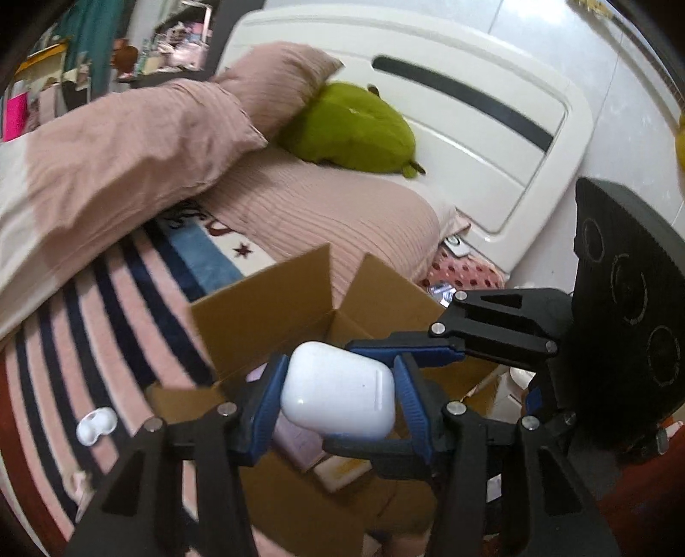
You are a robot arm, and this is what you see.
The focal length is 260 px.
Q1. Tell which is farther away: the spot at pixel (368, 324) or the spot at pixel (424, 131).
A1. spot at pixel (424, 131)

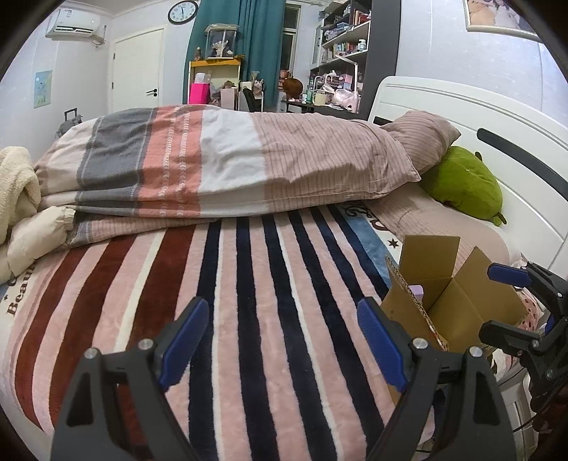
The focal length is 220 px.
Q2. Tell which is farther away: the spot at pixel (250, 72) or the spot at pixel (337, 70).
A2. spot at pixel (250, 72)

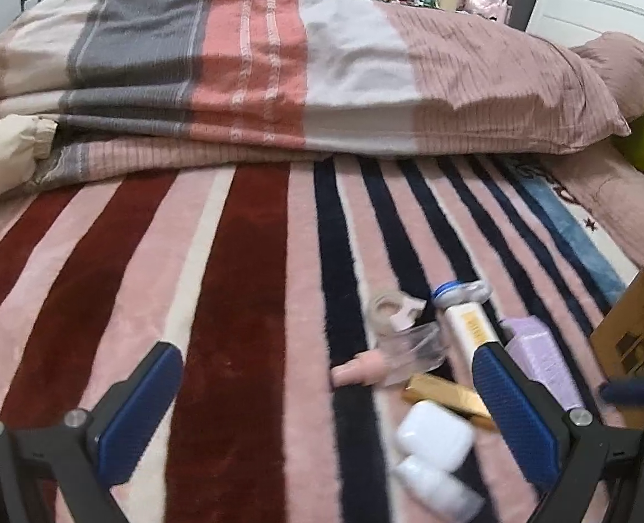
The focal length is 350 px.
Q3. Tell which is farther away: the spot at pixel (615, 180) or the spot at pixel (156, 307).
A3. spot at pixel (615, 180)

